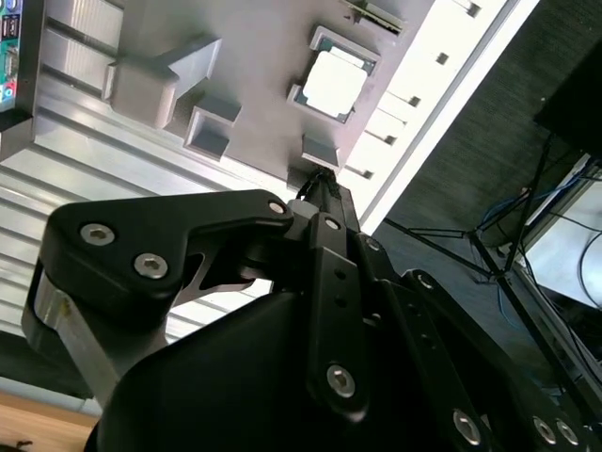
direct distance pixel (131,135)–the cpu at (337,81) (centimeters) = 19.9
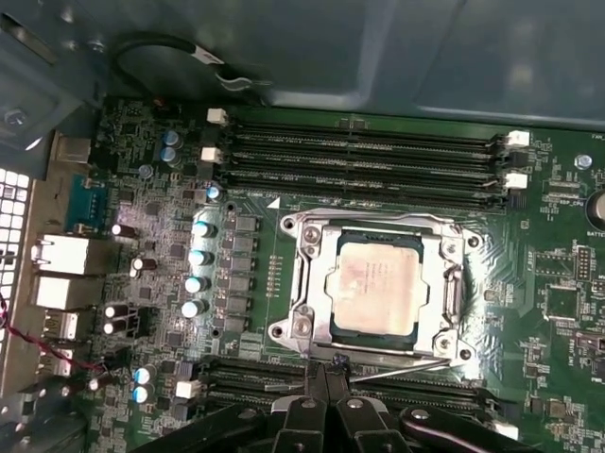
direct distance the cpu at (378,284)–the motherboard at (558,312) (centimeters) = 9.2
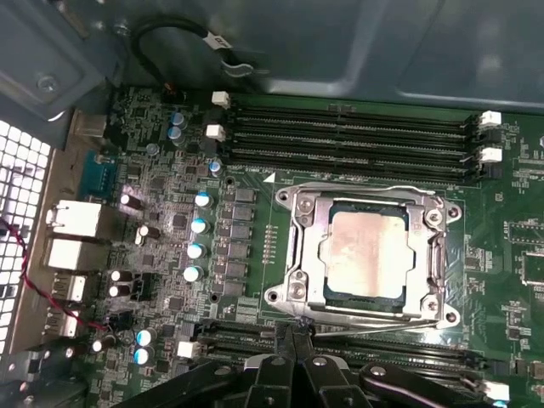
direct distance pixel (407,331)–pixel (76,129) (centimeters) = 20.8
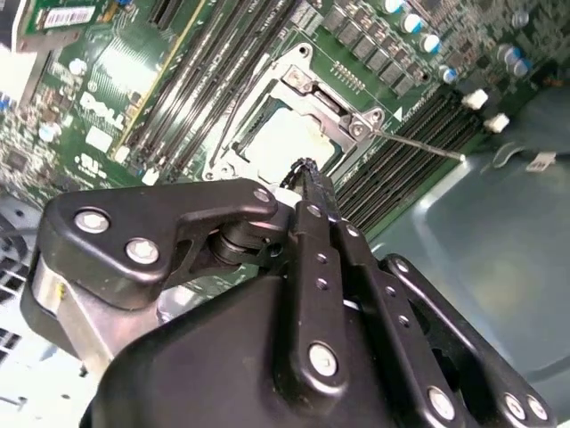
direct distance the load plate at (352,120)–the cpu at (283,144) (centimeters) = 4.2
